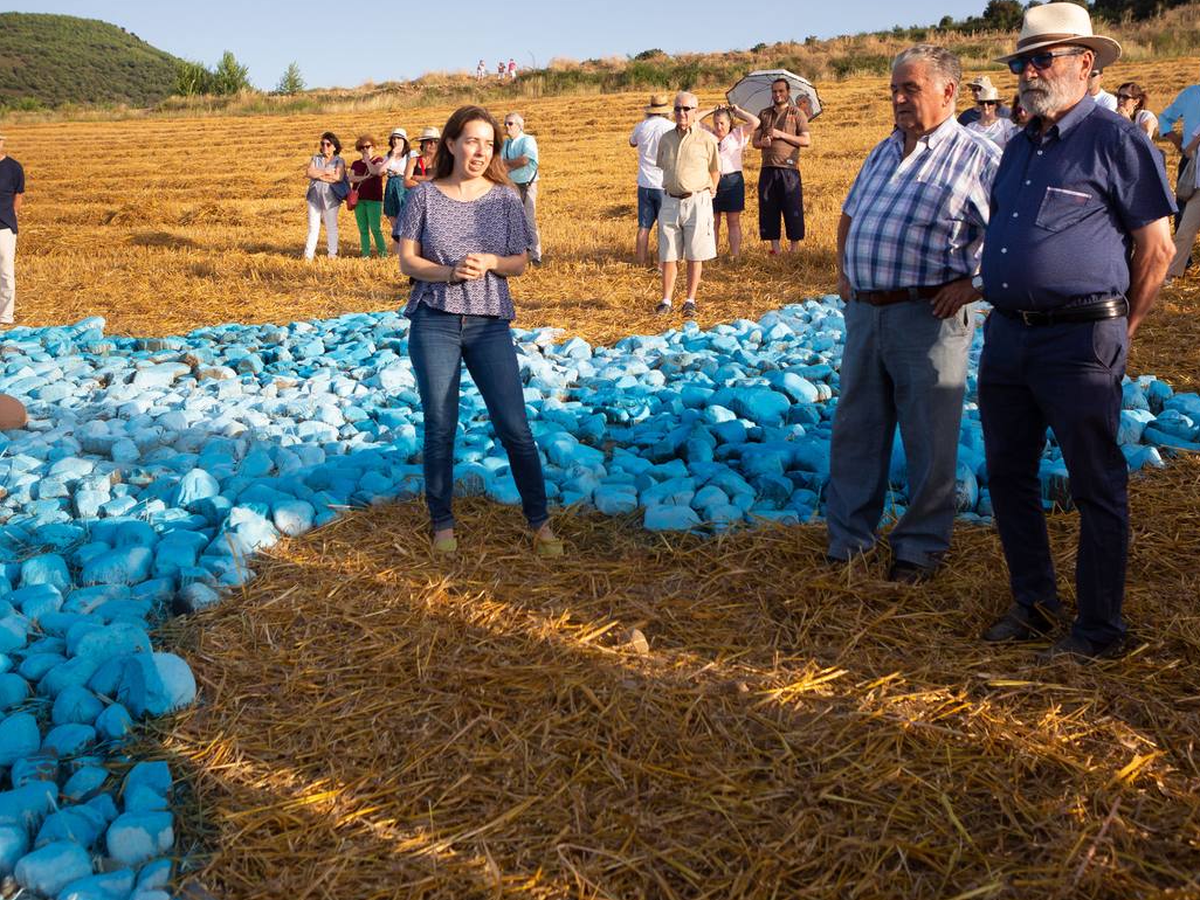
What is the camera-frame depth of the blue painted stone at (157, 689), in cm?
331.8
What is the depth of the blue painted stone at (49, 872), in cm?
256.2
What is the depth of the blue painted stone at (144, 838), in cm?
267.2
